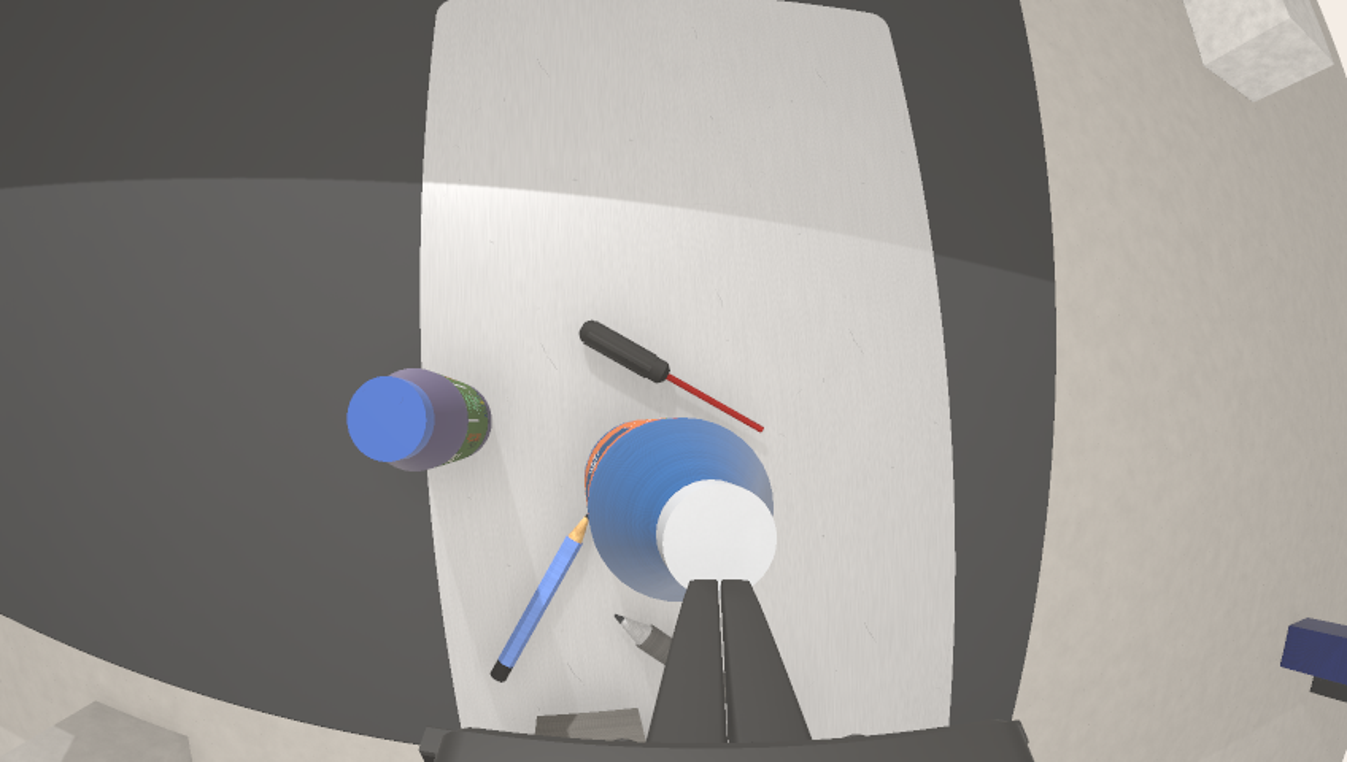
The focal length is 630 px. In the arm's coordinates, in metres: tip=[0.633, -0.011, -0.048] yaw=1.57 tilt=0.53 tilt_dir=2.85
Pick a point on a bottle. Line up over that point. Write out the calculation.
Bottle: at (691, 519)
Where the gripper would land: (705, 570)
Offset right in the image ≈ -0.003 m
Offset up in the image ≈ 0.013 m
Image right, in the arm's axes = (cos(yaw), sin(yaw)) = (cos(1.57), sin(1.57)) = (0.001, 1.000)
Image up, in the arm's axes = (-sin(yaw), cos(yaw)) = (-1.000, 0.001)
Move = offset right * image right + offset up * image up = -0.003 * (0.001, 1.000) + 0.013 * (-1.000, 0.001) = (-0.013, -0.003) m
Goal = tip + move = (0.633, -0.011) + (-0.013, -0.003) = (0.620, -0.014) m
Length of the move = sqrt((-0.013)^2 + (-0.003)^2) = 0.013 m
Lined up before moving (within 0.02 m)? 0.013 < 0.02, so yes
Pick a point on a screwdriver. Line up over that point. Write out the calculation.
Screwdriver: at (645, 364)
Where the gripper would land: (705, 570)
Offset right in the image ≈ 0.003 m
Offset up in the image ≈ 0.069 m
Image right, in the arm's axes = (cos(yaw), sin(yaw)) = (cos(1.57), sin(1.57)) = (0.001, 1.000)
Image up, in the arm's axes = (-sin(yaw), cos(yaw)) = (-1.000, 0.001)
Move = offset right * image right + offset up * image up = 0.003 * (0.001, 1.000) + 0.069 * (-1.000, 0.001) = (-0.069, 0.003) m
Goal = tip + move = (0.633, -0.011) + (-0.069, 0.003) = (0.564, -0.008) m
Length of the move = sqrt((-0.069)^2 + 0.003^2) = 0.069 m
Lined up before moving (within 0.02 m)? 0.069 >= 0.02, so no
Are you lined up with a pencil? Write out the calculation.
Pencil: at (539, 602)
Where the gripper would land: (705, 570)
Offset right in the image ≈ -0.053 m
Offset up in the image ≈ -0.060 m
Image right, in the arm's axes = (cos(yaw), sin(yaw)) = (cos(1.57), sin(1.57)) = (0.001, 1.000)
Image up, in the arm's axes = (-sin(yaw), cos(yaw)) = (-1.000, 0.001)
Move = offset right * image right + offset up * image up = -0.053 * (0.001, 1.000) + (-0.060) * (-1.000, 0.001) = (0.060, -0.053) m
Goal = tip + move = (0.633, -0.011) + (0.060, -0.053) = (0.693, -0.064) m
Length of the move = sqrt(0.060^2 + (-0.053)^2) = 0.080 m
Lined up (within 0.02 m)? 0.080 >= 0.02, so no
